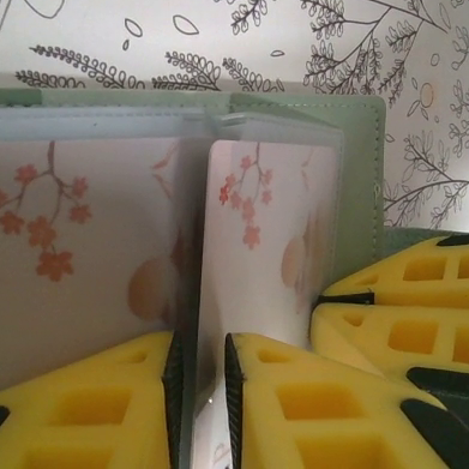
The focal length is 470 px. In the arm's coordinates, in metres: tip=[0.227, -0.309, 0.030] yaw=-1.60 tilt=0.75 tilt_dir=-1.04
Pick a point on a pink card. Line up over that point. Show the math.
Pink card: at (73, 229)
Where the gripper would land: (201, 351)
Gap right in the image: about -0.026 m
Gap up in the image: about 0.027 m
Image right, in the arm's axes = (cos(yaw), sin(yaw)) = (cos(-1.60), sin(-1.60)) = (-0.029, -1.000)
Image up, in the arm's axes = (-sin(yaw), cos(yaw)) = (1.000, -0.029)
Move = gap right * image right + gap up * image up = -0.026 * (-0.029, -1.000) + 0.027 * (1.000, -0.029) = (0.028, 0.025) m
New position = tip + move = (0.227, -0.309) + (0.028, 0.025) = (0.255, -0.284) m
Distance to move = sqrt(0.028^2 + 0.025^2) = 0.038 m
Lined up before the move (within 0.02 m)? 0.038 >= 0.02, so no
